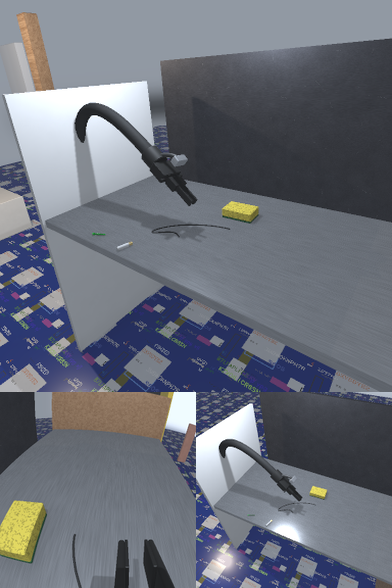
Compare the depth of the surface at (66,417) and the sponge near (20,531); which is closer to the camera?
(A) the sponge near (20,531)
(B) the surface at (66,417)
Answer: A
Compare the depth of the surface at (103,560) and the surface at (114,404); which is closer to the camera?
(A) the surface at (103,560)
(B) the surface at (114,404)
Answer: A
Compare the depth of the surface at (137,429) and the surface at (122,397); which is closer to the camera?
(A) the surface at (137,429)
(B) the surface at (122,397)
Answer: B
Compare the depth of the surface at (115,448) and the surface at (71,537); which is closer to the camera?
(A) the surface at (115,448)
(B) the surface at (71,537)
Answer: B
